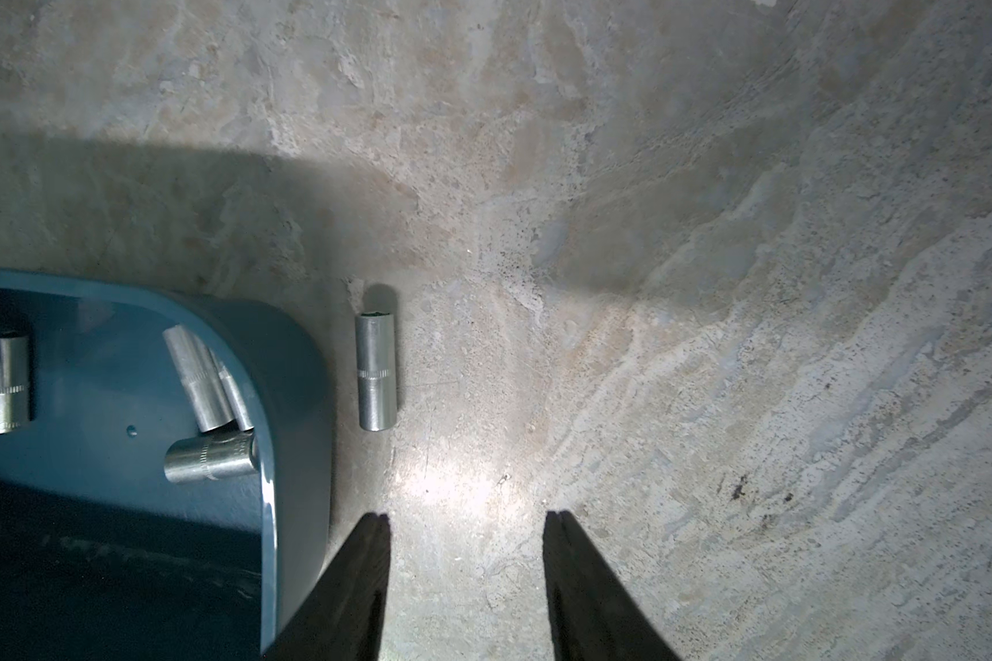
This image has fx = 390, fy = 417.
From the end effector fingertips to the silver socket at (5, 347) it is 237 mm.
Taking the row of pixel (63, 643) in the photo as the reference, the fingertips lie above it.
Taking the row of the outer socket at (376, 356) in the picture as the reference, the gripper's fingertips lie below it.
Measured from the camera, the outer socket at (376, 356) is 170 mm away.
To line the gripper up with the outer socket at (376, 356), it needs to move 37 mm to the left.
